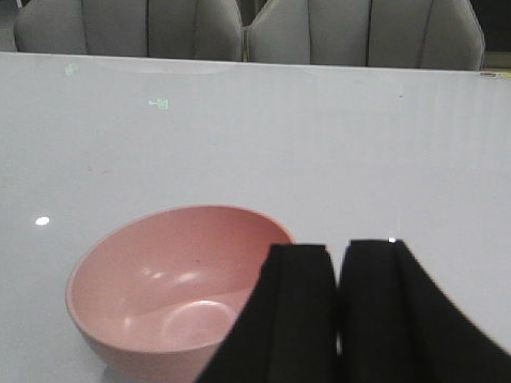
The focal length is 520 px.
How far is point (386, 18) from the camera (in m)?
1.116
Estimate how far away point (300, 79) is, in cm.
81.5
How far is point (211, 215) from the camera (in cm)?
37.6
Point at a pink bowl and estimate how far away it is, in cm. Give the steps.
Position in the image: (163, 287)
Opposite edges: (107, 363), (217, 205)
Apparent size = √((217 - 107)² + (363 - 205)²) = 193 px
Actual size ≈ 12.5 cm
Depth = focal length × actual size / apparent size = 520 × 12.5 / 193 = 33.7 cm
